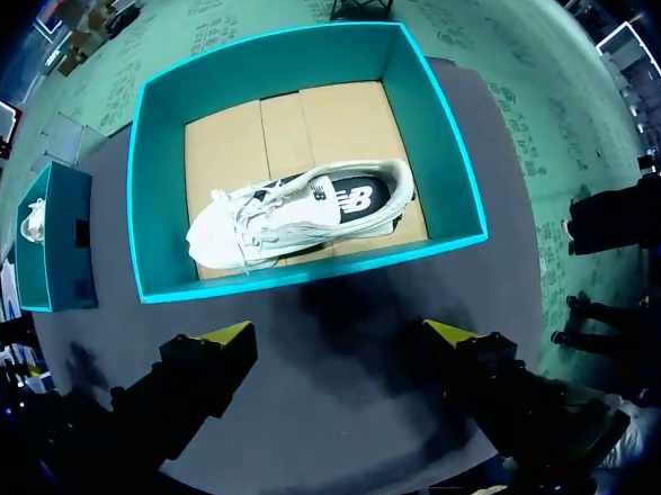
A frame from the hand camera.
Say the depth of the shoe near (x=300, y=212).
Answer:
About 243mm.
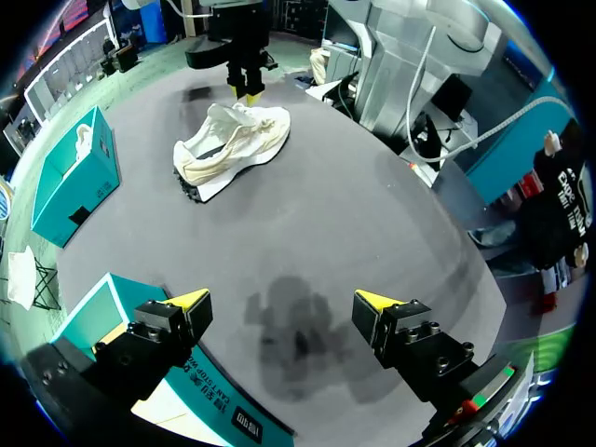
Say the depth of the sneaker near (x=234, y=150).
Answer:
About 323mm.
